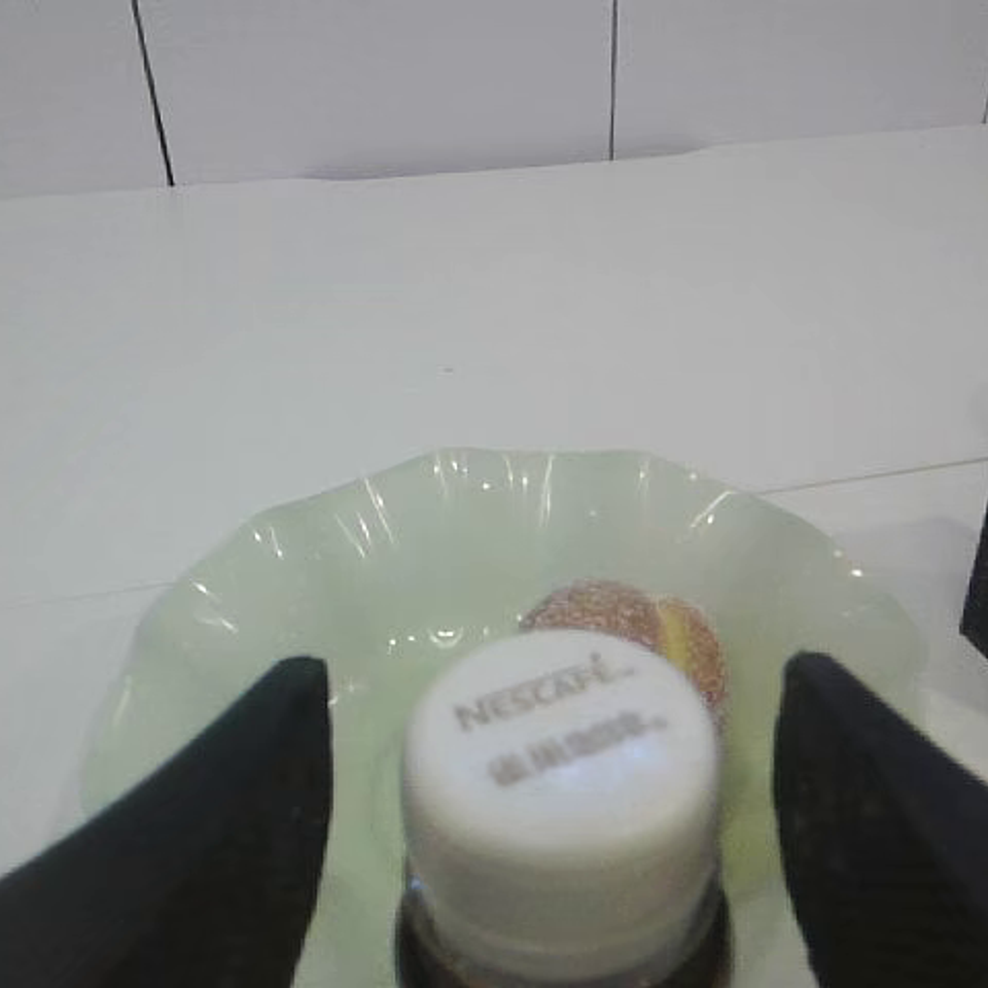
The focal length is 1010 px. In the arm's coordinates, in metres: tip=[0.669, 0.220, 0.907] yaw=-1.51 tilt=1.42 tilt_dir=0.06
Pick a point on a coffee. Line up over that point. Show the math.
Coffee: at (560, 805)
Where the gripper would land: (556, 727)
Error right in the picture ~ 0.000 m
Error up in the picture ~ -0.026 m
Picture right, in the arm's axes = (cos(yaw), sin(yaw)) = (cos(-1.51), sin(-1.51)) = (0.061, -0.998)
Picture up, in the arm's axes = (-sin(yaw), cos(yaw)) = (0.998, 0.061)
Move = error right * picture right + error up * picture up = 0.000 * (0.061, -0.998) + (-0.026) * (0.998, 0.061) = (-0.026, -0.002) m
Target = tip + move = (0.669, 0.220) + (-0.026, -0.002) = (0.643, 0.218) m
Distance to move = sqrt((-0.026)**2 + (-0.002)**2) = 0.026 m
Already lined up (within 0.02 m)? 0.026 >= 0.02, so no
